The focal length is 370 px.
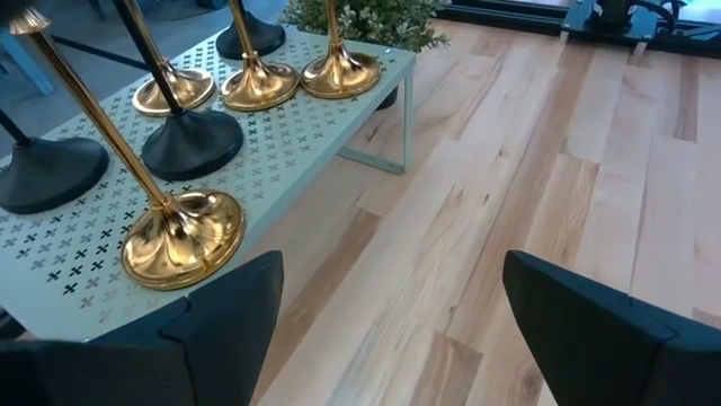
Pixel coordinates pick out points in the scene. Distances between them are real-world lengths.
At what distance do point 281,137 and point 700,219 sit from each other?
16.28 inches

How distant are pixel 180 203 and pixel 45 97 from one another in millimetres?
3005

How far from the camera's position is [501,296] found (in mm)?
321

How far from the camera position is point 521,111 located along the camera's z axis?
0.507 metres

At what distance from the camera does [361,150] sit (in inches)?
18.59

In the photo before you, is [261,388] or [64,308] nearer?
[64,308]

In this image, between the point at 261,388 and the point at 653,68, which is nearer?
the point at 261,388

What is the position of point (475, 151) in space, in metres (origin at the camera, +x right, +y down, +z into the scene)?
(0.142, -0.069, 0.456)

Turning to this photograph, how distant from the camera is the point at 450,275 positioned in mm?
339

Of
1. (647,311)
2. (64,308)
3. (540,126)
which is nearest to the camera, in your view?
(647,311)

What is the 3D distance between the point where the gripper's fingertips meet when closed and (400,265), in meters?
0.245

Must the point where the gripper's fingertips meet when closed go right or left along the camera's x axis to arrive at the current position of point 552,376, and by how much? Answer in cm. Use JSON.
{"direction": "right", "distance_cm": 3.4}

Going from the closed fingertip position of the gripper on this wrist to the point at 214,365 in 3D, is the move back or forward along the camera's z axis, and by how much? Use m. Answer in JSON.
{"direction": "back", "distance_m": 0.041}

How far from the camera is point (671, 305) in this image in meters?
0.304

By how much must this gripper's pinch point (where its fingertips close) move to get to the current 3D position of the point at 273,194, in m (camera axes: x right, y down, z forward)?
(-0.066, -0.027, 0.121)

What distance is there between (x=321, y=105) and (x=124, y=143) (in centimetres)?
15.8

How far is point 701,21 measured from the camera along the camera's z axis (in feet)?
1.892

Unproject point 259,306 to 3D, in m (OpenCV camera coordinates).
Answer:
(-0.025, 0.024, 0.088)

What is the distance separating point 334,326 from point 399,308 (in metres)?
0.059

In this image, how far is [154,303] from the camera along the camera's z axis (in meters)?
0.185

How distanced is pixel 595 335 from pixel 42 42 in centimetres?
19.4

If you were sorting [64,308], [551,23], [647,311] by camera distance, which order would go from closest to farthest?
1. [647,311]
2. [64,308]
3. [551,23]

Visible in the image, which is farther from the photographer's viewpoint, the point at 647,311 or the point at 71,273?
the point at 71,273

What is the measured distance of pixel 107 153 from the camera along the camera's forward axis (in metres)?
0.272

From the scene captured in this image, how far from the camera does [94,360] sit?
1.64 inches

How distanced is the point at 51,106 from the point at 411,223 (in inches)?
111.86

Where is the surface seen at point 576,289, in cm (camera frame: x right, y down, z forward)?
(4.6, 1.8, 7.8)
